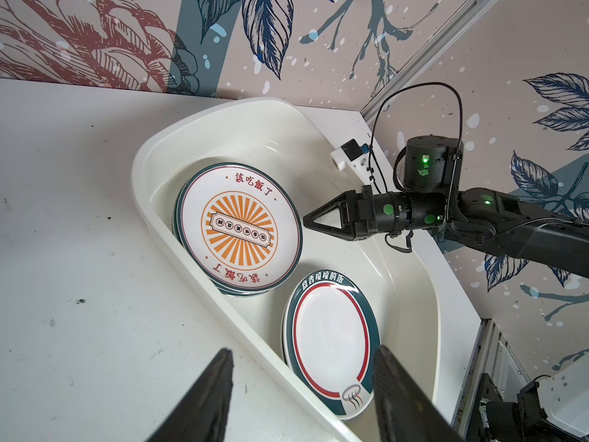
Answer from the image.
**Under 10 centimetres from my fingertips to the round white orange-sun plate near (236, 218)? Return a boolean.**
false

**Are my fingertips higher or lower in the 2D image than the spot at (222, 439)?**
higher

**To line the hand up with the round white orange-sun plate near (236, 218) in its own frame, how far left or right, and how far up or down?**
9.0 centimetres left / 7.6 centimetres down

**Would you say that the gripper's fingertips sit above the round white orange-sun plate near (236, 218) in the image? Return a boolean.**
false

